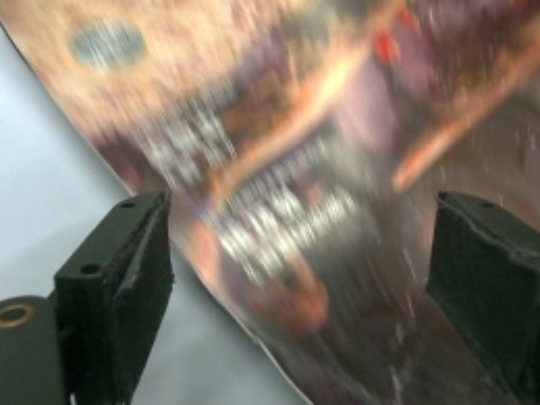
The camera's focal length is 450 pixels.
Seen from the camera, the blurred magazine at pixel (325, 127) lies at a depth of 5.7 inches.
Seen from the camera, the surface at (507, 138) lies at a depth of 6.0 inches.
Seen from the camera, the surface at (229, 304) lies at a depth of 4.5 inches.
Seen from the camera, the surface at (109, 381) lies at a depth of 2.6 inches.
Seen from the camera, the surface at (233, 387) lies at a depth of 4.3 inches.
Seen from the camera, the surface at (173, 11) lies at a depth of 6.3 inches.
